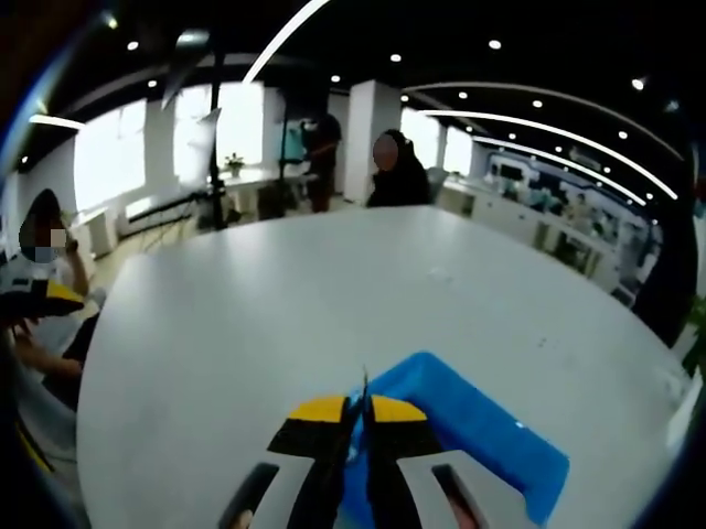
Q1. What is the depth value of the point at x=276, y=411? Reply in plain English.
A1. The point at x=276, y=411 has a depth from the camera of 17.3 cm.

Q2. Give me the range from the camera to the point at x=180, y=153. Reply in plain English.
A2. As far as I can tell, the point at x=180, y=153 is 262.5 cm from the camera.

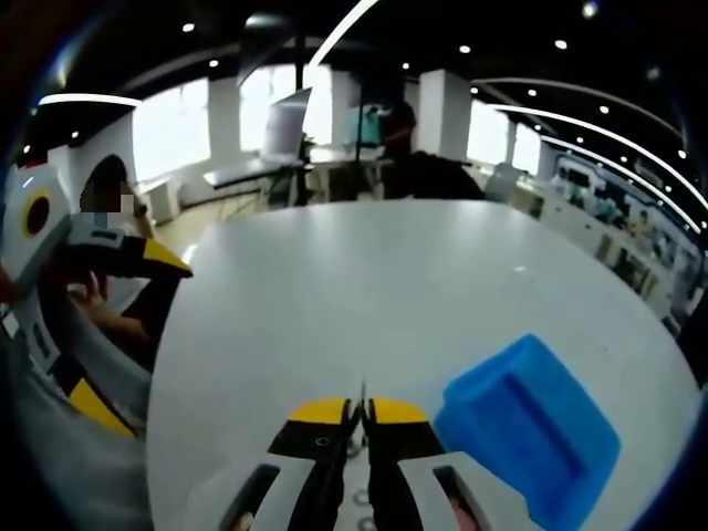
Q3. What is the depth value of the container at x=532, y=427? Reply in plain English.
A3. The container at x=532, y=427 has a depth from the camera of 14.4 cm.

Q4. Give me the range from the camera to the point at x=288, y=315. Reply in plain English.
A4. As far as I can tell, the point at x=288, y=315 is 27.0 cm from the camera.

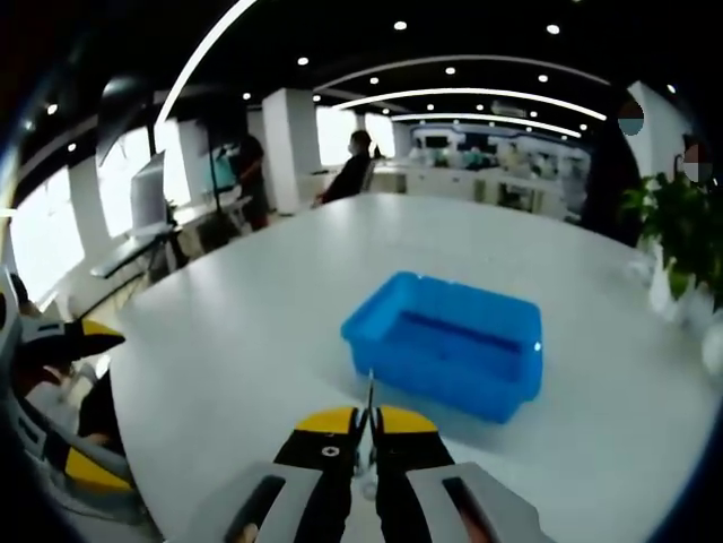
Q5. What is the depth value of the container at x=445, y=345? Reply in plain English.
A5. The container at x=445, y=345 has a depth from the camera of 24.1 cm.

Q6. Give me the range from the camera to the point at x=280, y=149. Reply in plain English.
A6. As far as I can tell, the point at x=280, y=149 is 323.3 cm from the camera.

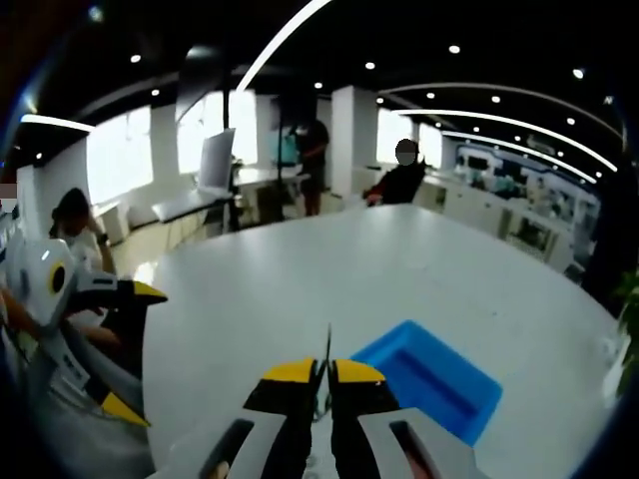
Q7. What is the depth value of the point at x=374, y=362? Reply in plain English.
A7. The point at x=374, y=362 has a depth from the camera of 24.3 cm.

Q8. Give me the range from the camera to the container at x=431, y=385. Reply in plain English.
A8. As far as I can tell, the container at x=431, y=385 is 21.1 cm from the camera.

